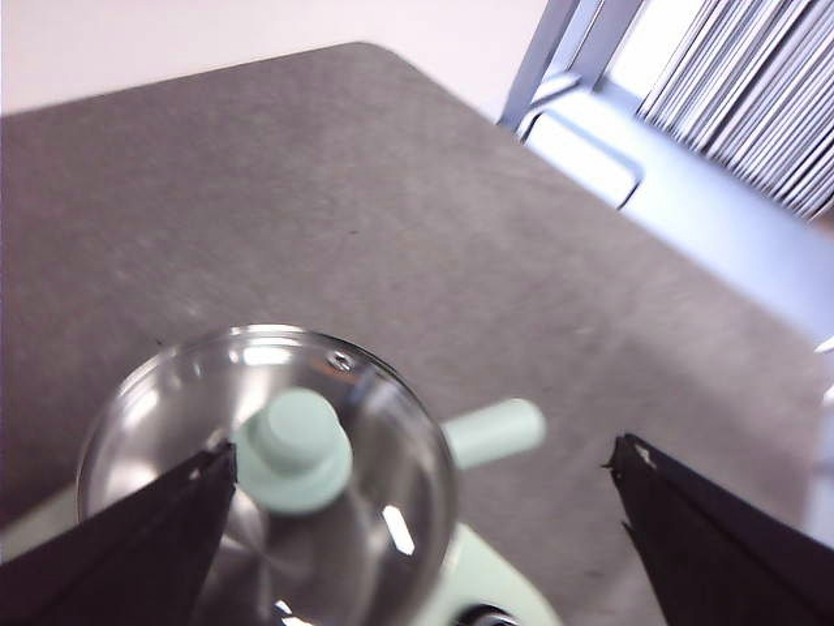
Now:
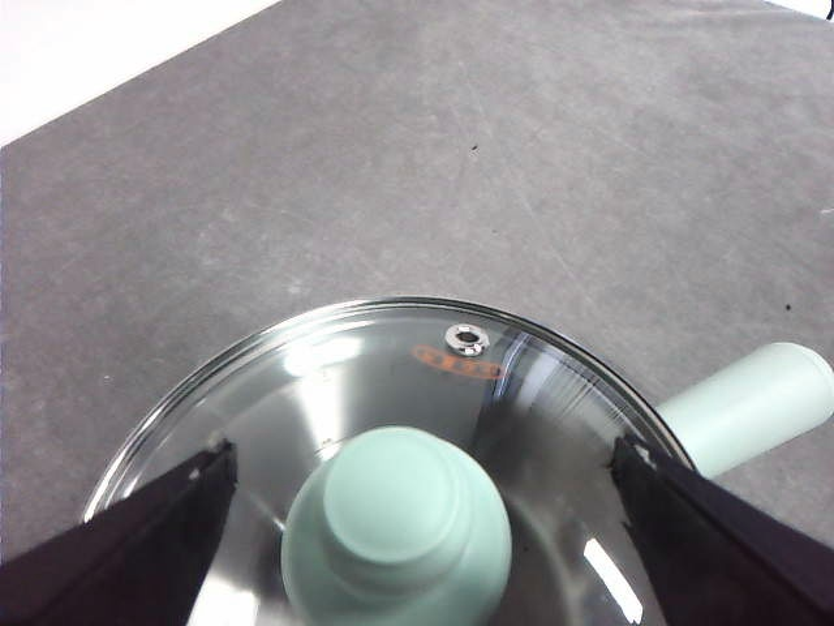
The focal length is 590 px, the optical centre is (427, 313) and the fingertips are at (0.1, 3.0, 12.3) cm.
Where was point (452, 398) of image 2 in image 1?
[328, 391]
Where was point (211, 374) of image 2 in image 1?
[187, 353]
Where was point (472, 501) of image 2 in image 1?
[338, 437]
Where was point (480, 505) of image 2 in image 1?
[341, 441]
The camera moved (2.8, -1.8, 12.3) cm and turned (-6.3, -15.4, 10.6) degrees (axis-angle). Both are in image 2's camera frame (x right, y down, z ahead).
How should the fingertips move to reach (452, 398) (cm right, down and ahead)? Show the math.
Same point in image 1: (328, 391)
Lens distortion: small
Corrected for the turn = (328, 391) rotated by (6.3, 15.4, -10.6) degrees = (497, 327)
Disparity in y = 327 - 398 = -71 px
Pixels from centre = 327 - 313 = 14 px
Depth = (focal length · move down - pixels from centre · move ahead) / disparity = (590 · (-1.8) - 14 · 12.3) / (-71) = (-1062 - 172.2) / (-71) = -1234.2 / (-71) = 17.4 cm
Right of the camera = (x - centre x) · depth / focal length = (452 - 427) · 17.4 / 590 = 0.7 cm
Down from the camera = (y - centre y) · depth / focal length = (398 - 313) · 17.4 / 590 = 2.5 cm
From the fingertips = (right, down, depth) - fingertips = (0.7, 2.5, 17.4) - (0.1, 3.0, 12.3) = (0.6, -0.5, 5.1) cm
Between the fingers? no
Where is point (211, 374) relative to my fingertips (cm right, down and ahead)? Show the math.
Same point in image 1: (187, 353)
Lens distortion: small
Corrected for the turn = (187, 353) rotated by (6.3, 15.4, -10.6) degrees = (362, 314)
Disparity in x = 362 - 211 = 151 px
Pixels from centre = 362 - 427 = -65 px
Depth = (focal length · move right - pixels from centre · move ahead) / disparity = (590 · 2.8 - (-65) · 12.3) / 151 = (1652 - (-799.5)) / 151 = 2451.5 / 151 = 16.2 cm
Right of the camera = (x - centre x) · depth / focal length = (211 - 427) · 16.2 / 590 = -5.9 cm
Down from the camera = (y - centre y) · depth / focal length = (374 - 313) · 16.2 / 590 = 1.7 cm
From the fingertips = (right, down, depth) - fingertips = (-5.9, 1.7, 16.2) - (0.1, 3.0, 12.3) = (-6.0, -1.3, 3.9) cm
Between the fingers? no
